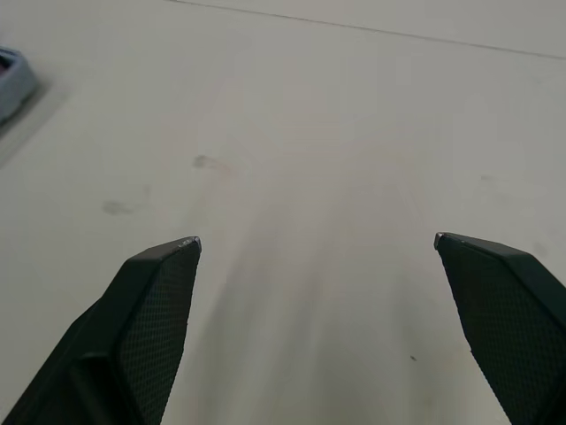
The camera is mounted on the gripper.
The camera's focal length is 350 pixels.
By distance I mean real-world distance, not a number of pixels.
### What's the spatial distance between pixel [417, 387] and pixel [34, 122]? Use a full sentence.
A string stretched from pixel [417, 387] to pixel [34, 122] would measure 0.259 m.

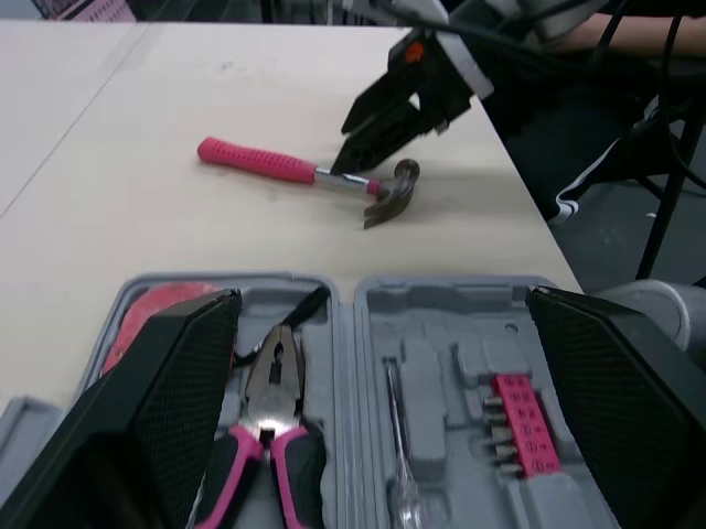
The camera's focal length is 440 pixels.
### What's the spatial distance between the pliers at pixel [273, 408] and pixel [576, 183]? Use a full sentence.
A string stretched from the pliers at pixel [273, 408] to pixel [576, 183] would measure 0.901 m.

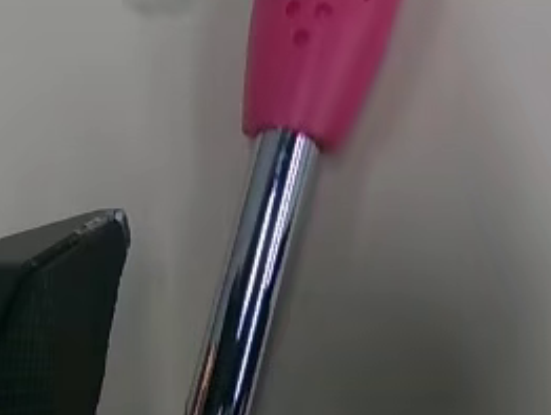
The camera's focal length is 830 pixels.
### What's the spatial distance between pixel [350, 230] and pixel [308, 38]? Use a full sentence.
A string stretched from pixel [350, 230] to pixel [308, 38] would measure 0.028 m.

